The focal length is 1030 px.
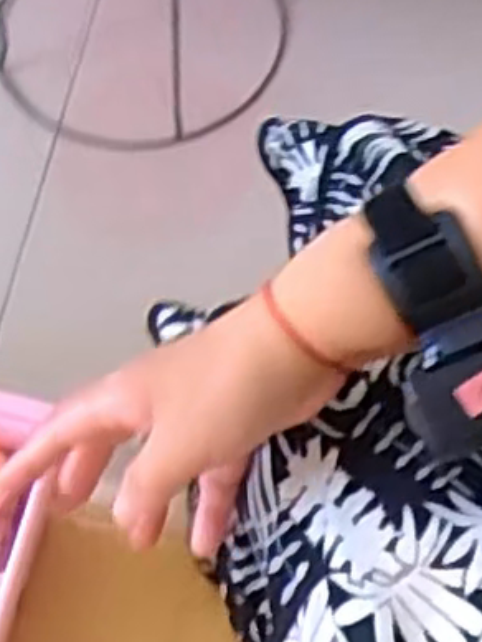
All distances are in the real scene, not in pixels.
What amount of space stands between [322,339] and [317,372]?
0.60 inches

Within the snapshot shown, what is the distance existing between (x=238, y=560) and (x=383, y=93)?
882 millimetres

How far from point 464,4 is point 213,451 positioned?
941mm

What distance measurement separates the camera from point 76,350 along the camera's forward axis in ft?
4.289

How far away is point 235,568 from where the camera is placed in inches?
19.15

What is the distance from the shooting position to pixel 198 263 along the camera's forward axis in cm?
127.7

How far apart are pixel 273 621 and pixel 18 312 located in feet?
2.825

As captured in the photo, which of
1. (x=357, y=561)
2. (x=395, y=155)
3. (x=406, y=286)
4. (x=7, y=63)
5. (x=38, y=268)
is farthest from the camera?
(x=38, y=268)

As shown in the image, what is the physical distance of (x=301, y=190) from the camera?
0.620 m

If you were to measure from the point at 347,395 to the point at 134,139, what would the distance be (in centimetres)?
83.8

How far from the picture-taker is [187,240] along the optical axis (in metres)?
1.250

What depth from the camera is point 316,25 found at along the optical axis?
1248 millimetres

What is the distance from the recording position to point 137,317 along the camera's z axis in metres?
1.301

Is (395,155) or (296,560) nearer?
(296,560)

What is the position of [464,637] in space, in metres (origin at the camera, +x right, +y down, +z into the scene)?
(0.083, 0.118, 0.404)

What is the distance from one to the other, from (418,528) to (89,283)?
2.903 ft

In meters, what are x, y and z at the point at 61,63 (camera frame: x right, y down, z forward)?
(-0.200, -0.287, 1.128)

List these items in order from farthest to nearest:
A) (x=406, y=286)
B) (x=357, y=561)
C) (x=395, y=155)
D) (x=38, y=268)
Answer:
1. (x=38, y=268)
2. (x=395, y=155)
3. (x=357, y=561)
4. (x=406, y=286)

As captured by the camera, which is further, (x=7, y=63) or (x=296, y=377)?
(x=7, y=63)

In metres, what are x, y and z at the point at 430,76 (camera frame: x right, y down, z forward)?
(0.228, -0.295, 1.245)

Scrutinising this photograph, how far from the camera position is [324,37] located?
124.8 centimetres

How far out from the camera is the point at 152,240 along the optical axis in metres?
1.252
